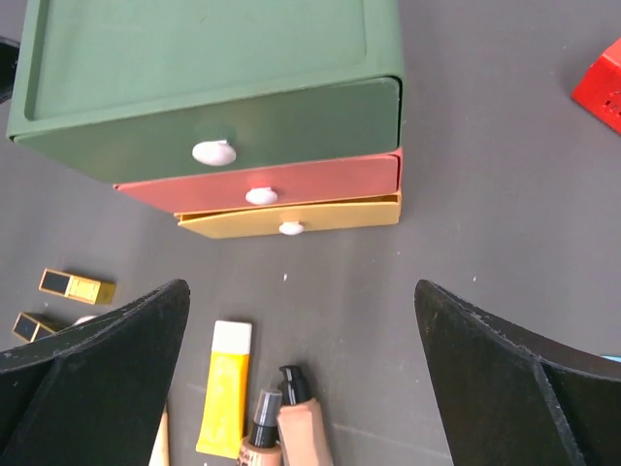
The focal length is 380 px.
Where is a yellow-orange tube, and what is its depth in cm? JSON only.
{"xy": [220, 436], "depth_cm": 33.4}
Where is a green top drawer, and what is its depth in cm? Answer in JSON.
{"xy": [126, 83], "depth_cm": 17.5}
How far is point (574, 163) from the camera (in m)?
0.33
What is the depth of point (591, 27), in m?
0.35
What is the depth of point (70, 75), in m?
0.18
